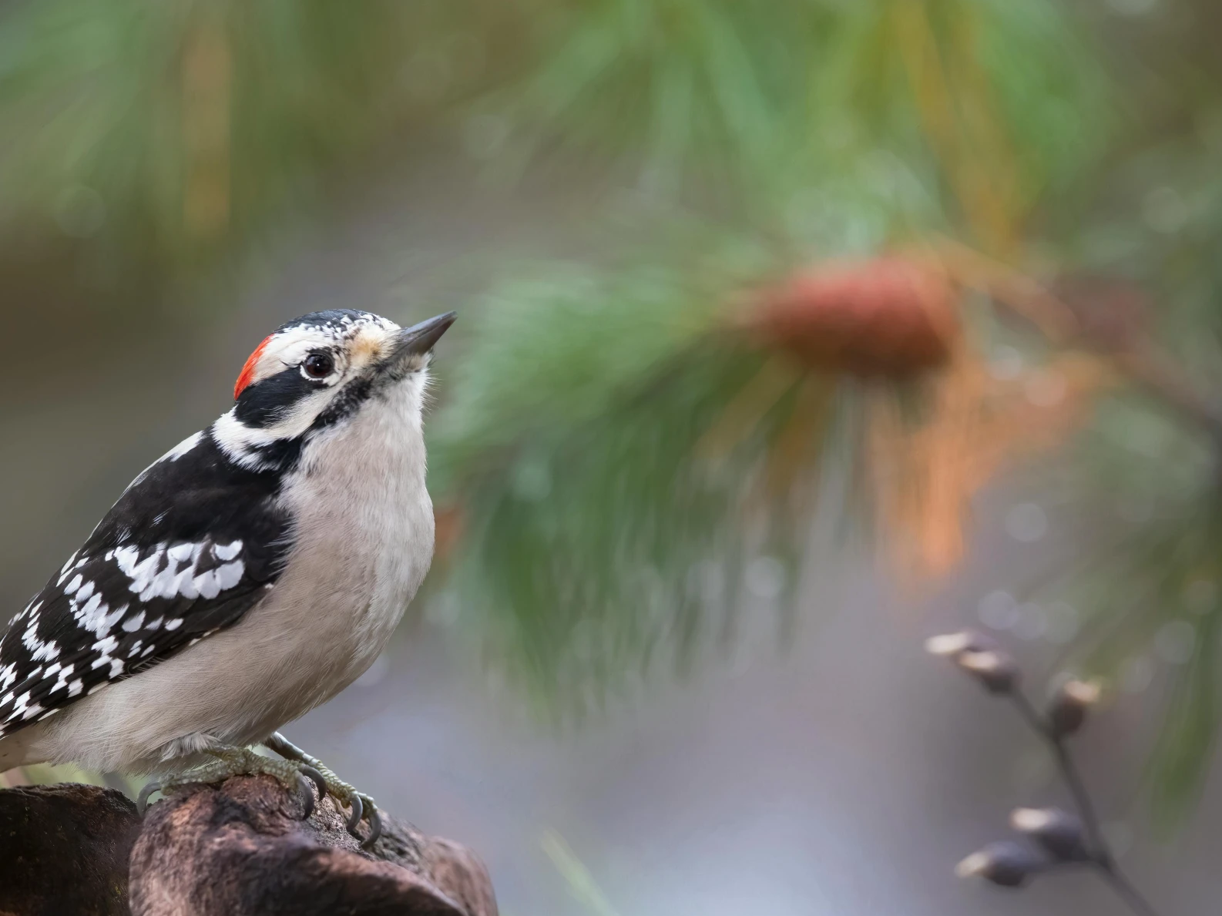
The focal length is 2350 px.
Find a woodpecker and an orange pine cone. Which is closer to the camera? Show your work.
Woodpecker: at (218, 589), depth ≈ 45.1 cm
Orange pine cone: at (860, 317), depth ≈ 57.1 cm
Comparison: 45.1 < 57.1
Closer: woodpecker
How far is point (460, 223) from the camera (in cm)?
70.6
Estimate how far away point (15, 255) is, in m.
0.725
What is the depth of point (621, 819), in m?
0.722
